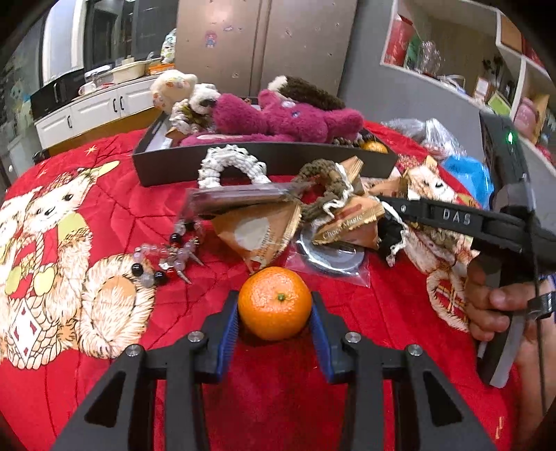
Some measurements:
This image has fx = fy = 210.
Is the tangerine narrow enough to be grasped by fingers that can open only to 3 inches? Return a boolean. True
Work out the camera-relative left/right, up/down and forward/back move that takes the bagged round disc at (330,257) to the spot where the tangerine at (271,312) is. 1.7 inches to the left, 0.8 inches down, 2.4 inches back
